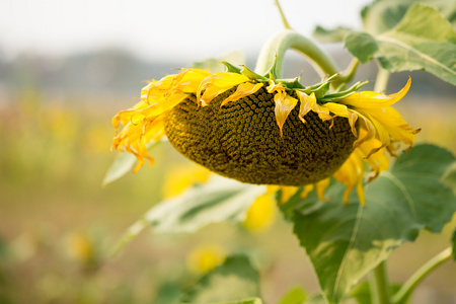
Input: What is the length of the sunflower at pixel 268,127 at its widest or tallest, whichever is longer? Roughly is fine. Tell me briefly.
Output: around 25cm
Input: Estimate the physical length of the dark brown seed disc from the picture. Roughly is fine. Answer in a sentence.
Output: It measures roughly 16cm.
